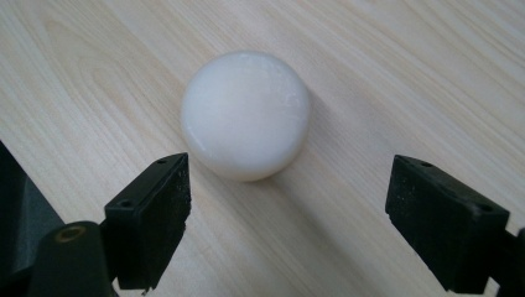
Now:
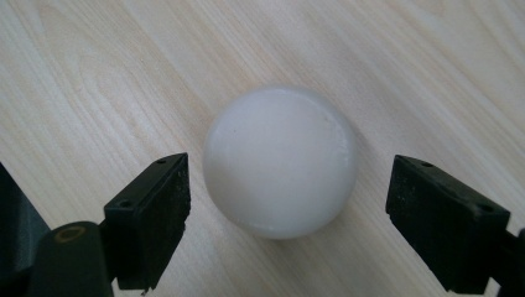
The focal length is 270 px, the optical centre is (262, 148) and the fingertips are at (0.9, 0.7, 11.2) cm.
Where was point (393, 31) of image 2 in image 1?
[336, 16]
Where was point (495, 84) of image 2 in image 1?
[426, 50]
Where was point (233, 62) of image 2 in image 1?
[207, 51]
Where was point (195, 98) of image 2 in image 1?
[176, 81]
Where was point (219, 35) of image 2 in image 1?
[195, 31]
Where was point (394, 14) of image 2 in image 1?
[336, 3]
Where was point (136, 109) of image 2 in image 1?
[128, 96]
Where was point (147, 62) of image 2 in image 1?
[136, 57]
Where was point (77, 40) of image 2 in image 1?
[77, 45]
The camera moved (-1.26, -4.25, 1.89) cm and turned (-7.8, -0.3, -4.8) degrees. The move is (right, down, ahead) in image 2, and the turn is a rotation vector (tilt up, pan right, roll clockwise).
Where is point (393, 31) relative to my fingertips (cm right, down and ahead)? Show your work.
Same point in image 1: (336, 16)
Lens distortion: small
With the camera's turn undone = (336, 16) rotated by (7.8, 0.3, 4.8) degrees = (357, -26)
Parallax in y = -26 - 31 = -57 px
Pixels from centre = -26 - 148 = -174 px
Depth = (focal length · move down - pixels from centre · move ahead) / parallax = (270 · (-4.25) - (-174) · 1.89) / (-57) = (-1147.5 - (-328.86)) / (-57) = -818.64 / (-57) = 14.4 cm
Right of the camera = (x - centre x) · depth / focal length = (393 - 262) · 14.4 / 270 = 7.0 cm
Down from the camera = (y - centre y) · depth / focal length = (31 - 148) · 14.4 / 270 = -6.2 cm
Offset = (right, down, depth) - fingertips = (7.0, -6.2, 14.4) - (0.9, 0.7, 11.2) = (6.1, -6.9, 3.2) cm
Is that point where the fingertips would close? no
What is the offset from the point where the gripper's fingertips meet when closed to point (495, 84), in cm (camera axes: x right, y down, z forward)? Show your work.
Same point in image 1: (426, 50)
Lens distortion: small
With the camera's turn undone = (426, 50) rotated by (7.8, 0.3, 4.8) degrees = (447, 21)
Parallax in y = 21 - 84 = -63 px
Pixels from centre = 21 - 148 = -127 px
Depth = (focal length · move down - pixels from centre · move ahead) / parallax = (270 · (-4.25) - (-127) · 1.89) / (-63) = (-1147.5 - (-240.03)) / (-63) = -907.47 / (-63) = 14.4 cm
Right of the camera ≈ 12.6 cm
Down from the camera ≈ -3.4 cm
Offset = (right, down, depth) - fingertips = (12.6, -3.4, 14.4) - (0.9, 0.7, 11.2) = (11.7, -4.1, 3.2) cm
Is that point where the fingertips would close? no
